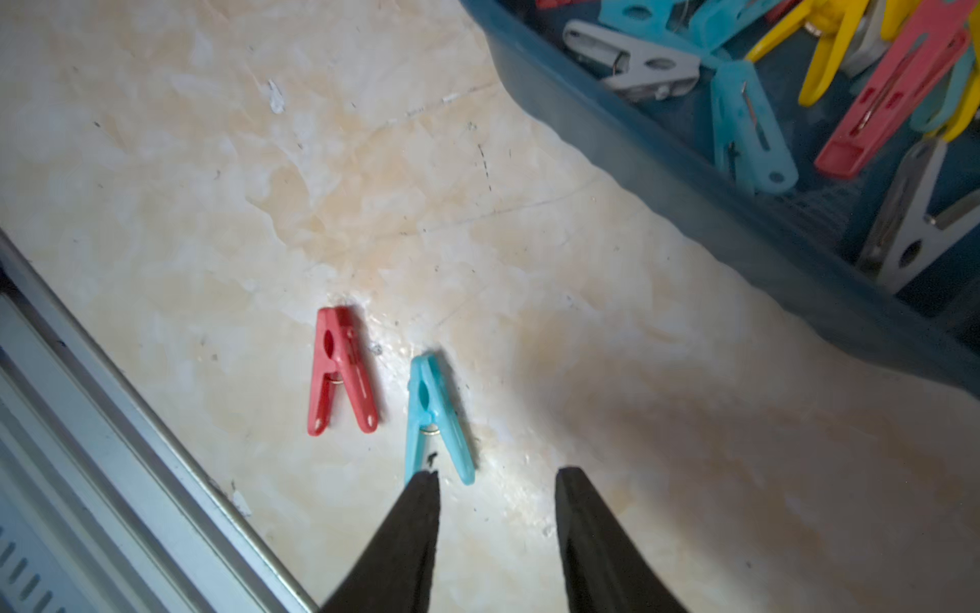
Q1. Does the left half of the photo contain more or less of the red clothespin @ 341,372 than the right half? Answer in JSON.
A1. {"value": "more"}

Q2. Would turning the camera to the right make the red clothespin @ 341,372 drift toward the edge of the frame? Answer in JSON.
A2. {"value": "yes"}

